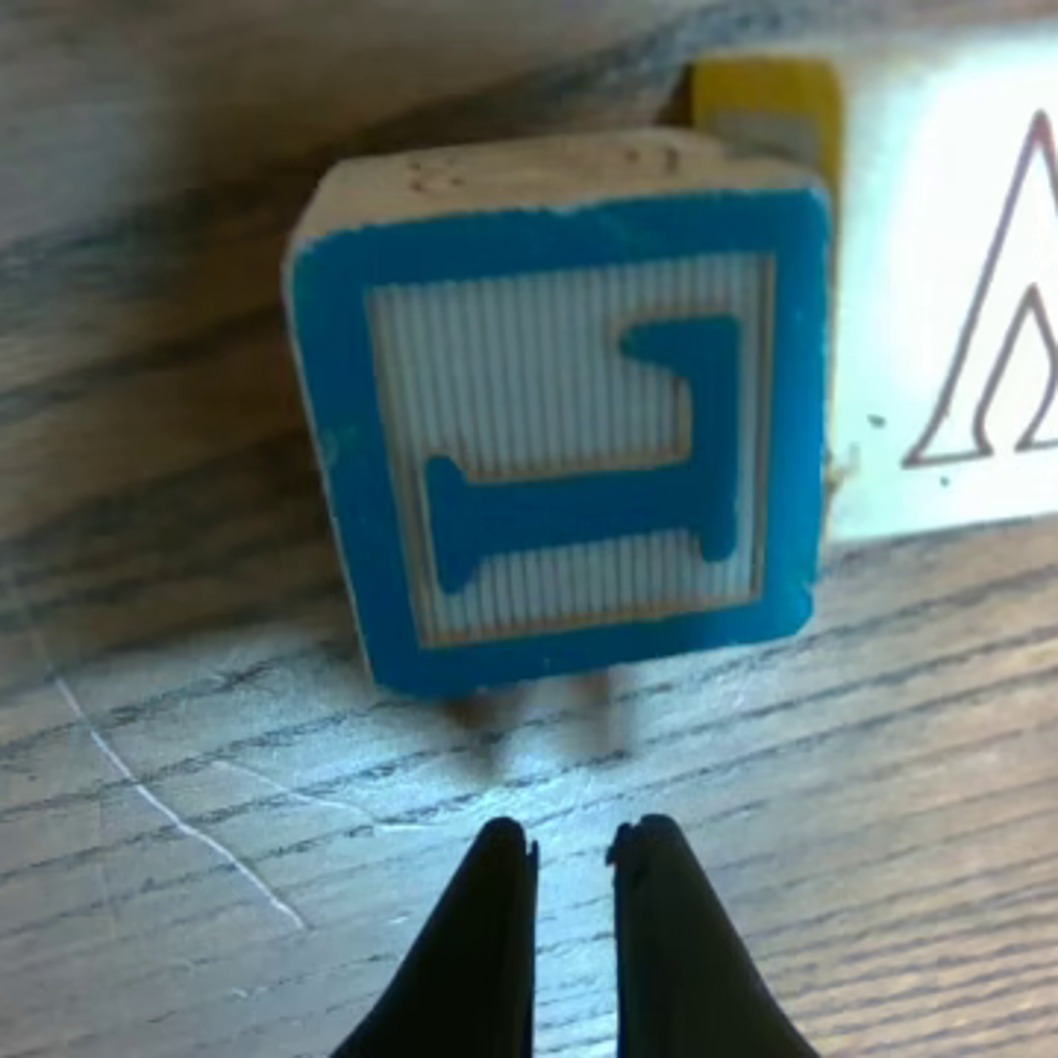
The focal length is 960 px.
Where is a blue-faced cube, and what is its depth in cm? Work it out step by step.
Location: (556, 289)
Endpoints: (316, 437), (824, 375)
Size in pixels = sqrt((824 - 316)^2 + (437 - 375)^2) = 512 px
True size: about 2.9 cm
Distance from the camera = focal length * true size / size in pixels = 960 * 2.9 / 512 = 5.4 cm
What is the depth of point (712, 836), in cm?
11.4
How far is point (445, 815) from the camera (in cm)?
10.7
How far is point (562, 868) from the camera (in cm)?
11.3
